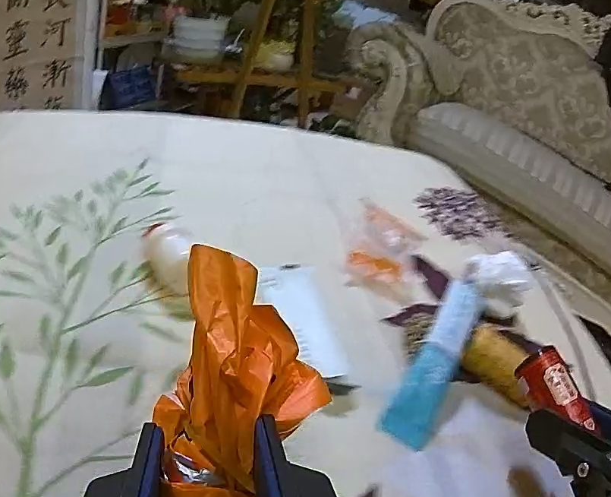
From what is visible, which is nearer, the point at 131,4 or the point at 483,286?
the point at 483,286

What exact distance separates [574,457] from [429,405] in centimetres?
7.3

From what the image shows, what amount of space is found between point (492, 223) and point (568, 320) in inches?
5.01

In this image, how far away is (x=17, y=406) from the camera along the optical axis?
0.14 m

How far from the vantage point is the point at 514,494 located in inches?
7.03

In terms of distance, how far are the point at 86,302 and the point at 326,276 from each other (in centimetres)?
13.5

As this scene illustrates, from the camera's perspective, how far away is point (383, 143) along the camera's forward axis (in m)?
1.72

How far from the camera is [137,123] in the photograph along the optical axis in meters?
0.40

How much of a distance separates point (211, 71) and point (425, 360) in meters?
1.14

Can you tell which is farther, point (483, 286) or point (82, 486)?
point (483, 286)

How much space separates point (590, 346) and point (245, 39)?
1.18m

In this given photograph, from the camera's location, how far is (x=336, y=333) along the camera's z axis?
0.763 feet

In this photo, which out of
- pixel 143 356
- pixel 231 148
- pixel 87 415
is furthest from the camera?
pixel 231 148

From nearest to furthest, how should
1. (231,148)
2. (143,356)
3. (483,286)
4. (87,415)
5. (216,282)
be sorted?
(216,282) → (87,415) → (143,356) → (483,286) → (231,148)

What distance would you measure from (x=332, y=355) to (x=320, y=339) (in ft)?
0.04

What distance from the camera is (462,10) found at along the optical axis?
2.02m

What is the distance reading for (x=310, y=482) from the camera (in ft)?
0.29

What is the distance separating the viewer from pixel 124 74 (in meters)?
1.31

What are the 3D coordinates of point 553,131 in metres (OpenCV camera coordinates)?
(1.152, -0.560, 1.879)

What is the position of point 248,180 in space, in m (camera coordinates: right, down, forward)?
(-0.042, -0.052, 0.351)

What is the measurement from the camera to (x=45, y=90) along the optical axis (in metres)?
0.88

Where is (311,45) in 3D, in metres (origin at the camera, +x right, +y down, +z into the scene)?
(0.040, -0.579, 1.253)

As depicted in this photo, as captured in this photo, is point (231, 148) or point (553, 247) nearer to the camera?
point (231, 148)
